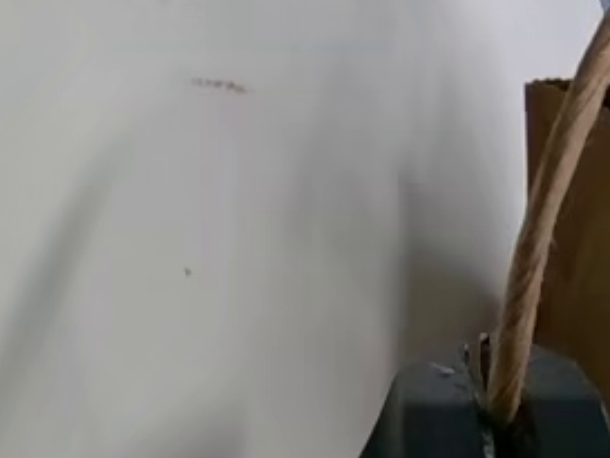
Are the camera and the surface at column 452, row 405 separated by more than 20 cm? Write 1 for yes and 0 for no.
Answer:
0
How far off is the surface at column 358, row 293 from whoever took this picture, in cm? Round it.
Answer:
approx. 16 cm
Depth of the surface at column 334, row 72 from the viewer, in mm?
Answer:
approx. 173 mm
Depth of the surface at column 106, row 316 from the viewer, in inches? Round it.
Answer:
approx. 4 in
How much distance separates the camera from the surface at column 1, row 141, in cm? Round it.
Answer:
approx. 10 cm
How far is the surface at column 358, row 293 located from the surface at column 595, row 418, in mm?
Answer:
approx. 86 mm
